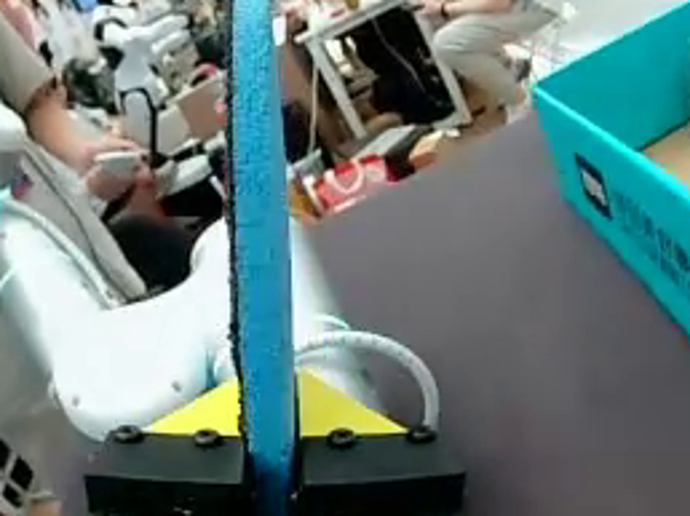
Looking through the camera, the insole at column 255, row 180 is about 3.6 inches away.
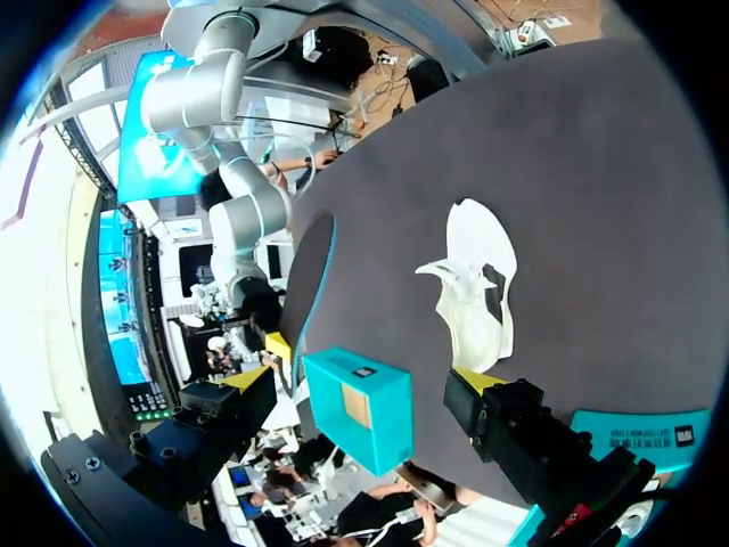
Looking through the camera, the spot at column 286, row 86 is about 51.1 inches away.
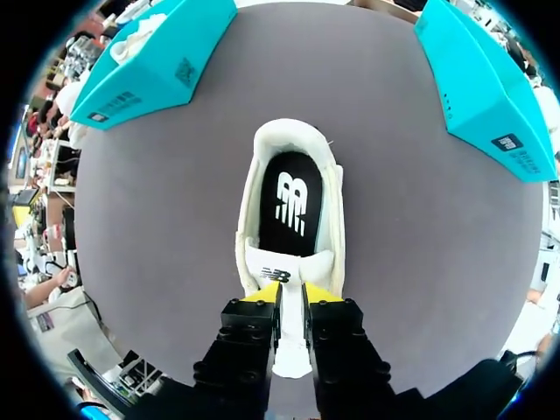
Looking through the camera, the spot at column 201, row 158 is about 8.8 inches away.
